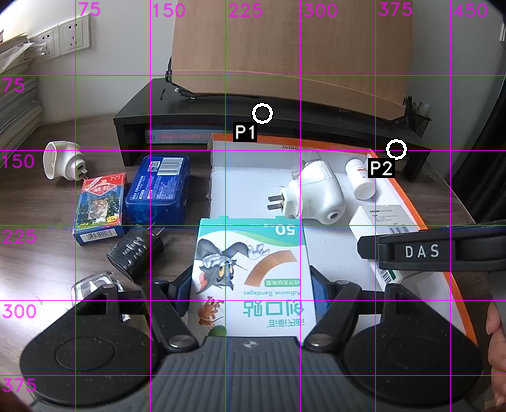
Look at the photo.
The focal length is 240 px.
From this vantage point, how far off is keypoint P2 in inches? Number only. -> 13.1
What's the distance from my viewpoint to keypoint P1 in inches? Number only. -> 10.9
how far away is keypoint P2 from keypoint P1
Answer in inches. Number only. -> 9.4
